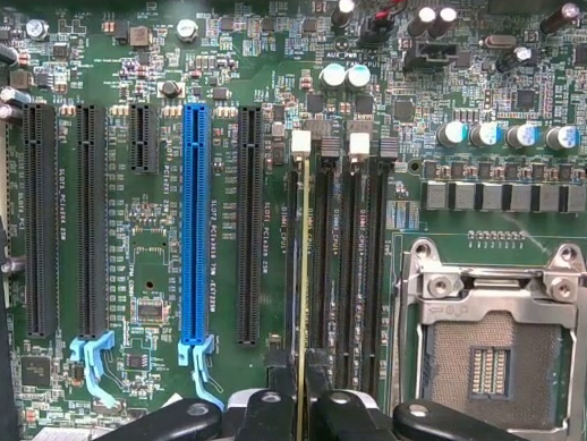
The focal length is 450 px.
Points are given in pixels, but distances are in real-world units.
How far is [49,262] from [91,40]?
3.46 inches

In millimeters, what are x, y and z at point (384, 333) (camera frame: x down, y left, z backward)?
(44, -36, -178)

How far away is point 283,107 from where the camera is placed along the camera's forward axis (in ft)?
0.56

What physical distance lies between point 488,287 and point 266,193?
92 millimetres

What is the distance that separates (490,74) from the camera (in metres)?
0.17

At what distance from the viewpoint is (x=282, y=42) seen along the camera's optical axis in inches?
6.62

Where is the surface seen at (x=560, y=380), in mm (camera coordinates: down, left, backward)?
(63, -105, -182)

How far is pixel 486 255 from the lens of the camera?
0.18 meters

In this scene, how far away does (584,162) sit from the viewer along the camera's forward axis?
6.93 inches

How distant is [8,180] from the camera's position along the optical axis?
0.555 feet

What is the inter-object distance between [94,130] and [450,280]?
144 millimetres

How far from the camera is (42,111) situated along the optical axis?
0.521ft

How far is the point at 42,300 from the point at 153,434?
10.9 centimetres

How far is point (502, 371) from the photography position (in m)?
0.18
